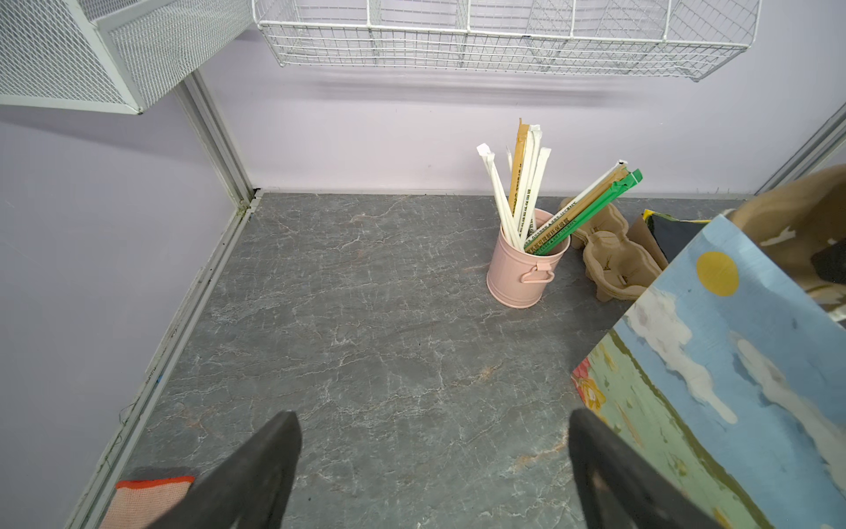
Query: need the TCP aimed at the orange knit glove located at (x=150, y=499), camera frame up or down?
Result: down
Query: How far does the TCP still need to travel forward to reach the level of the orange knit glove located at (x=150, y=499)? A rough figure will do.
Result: 11 cm
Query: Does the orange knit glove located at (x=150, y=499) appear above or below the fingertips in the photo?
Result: below
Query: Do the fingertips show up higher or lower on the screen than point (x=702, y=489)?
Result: higher
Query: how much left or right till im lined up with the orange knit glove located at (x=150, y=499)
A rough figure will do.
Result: left 28 cm
